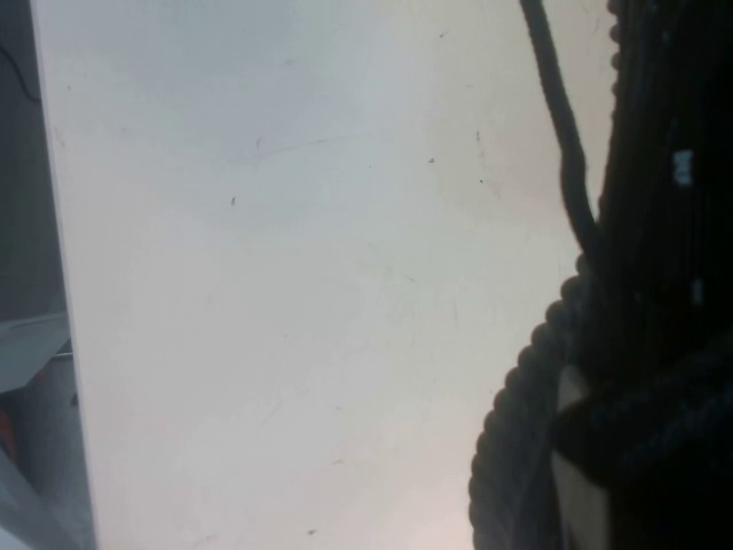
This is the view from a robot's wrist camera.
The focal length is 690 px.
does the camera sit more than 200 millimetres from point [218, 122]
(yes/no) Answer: yes
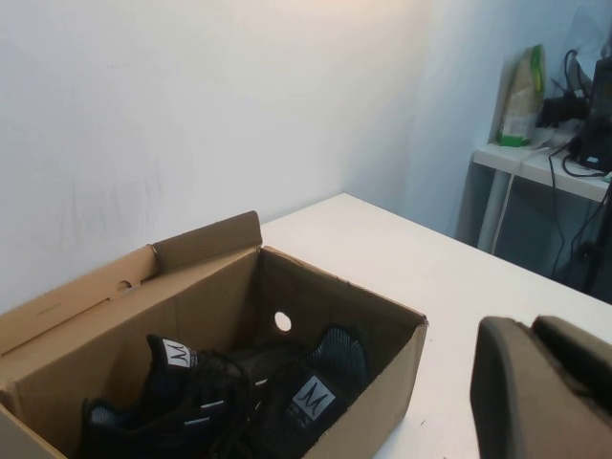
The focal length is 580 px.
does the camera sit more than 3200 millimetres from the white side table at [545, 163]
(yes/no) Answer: no
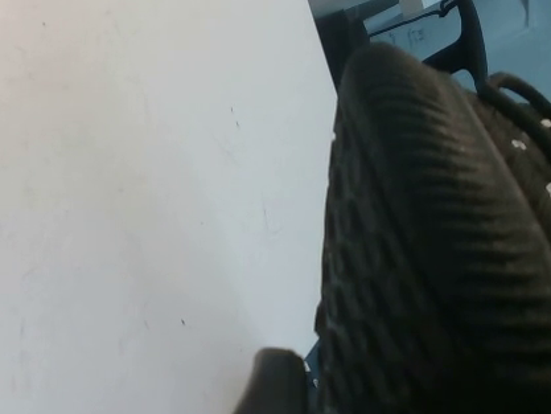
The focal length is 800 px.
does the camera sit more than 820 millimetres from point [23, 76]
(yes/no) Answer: no
